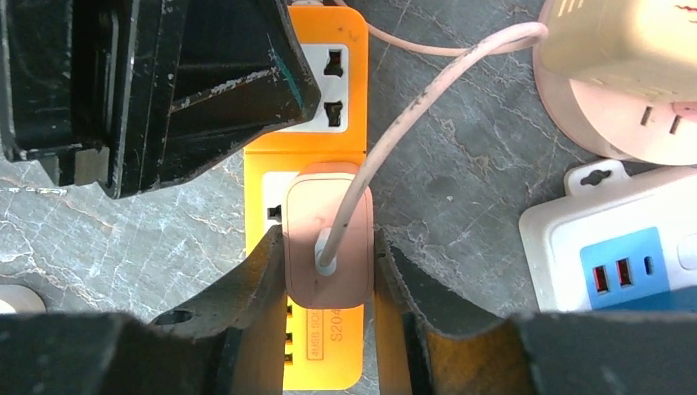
In this picture, how far from the camera is point (490, 146)?
Options: 47 centimeters | 20 centimeters | 31 centimeters | 13 centimeters
20 centimeters
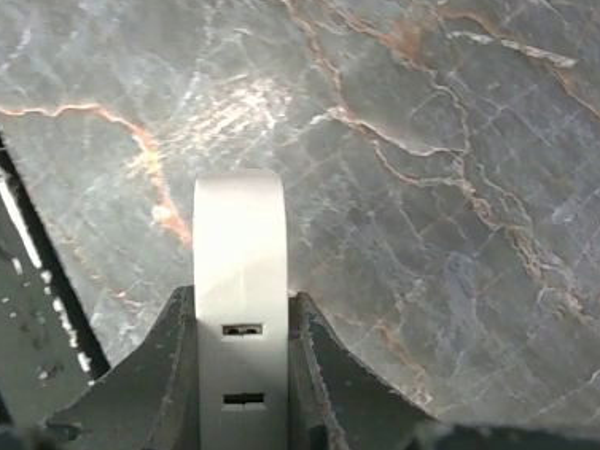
In this picture, how far from the camera is point (27, 425)?
Options: 24 centimeters | 45 centimeters
24 centimeters
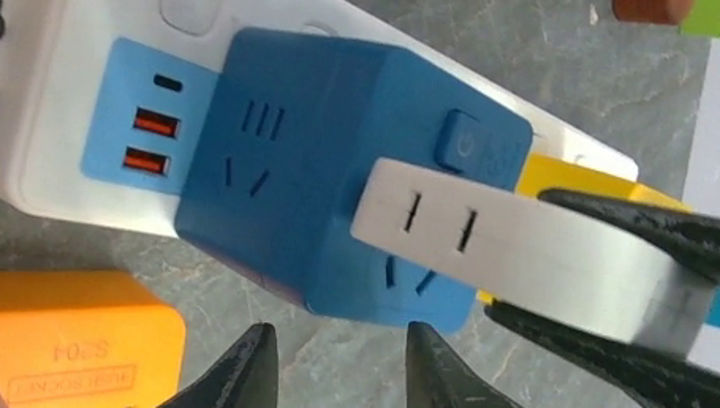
In this picture, how far from the camera is point (697, 321)?
Options: 8 centimeters | 12 centimeters
12 centimeters
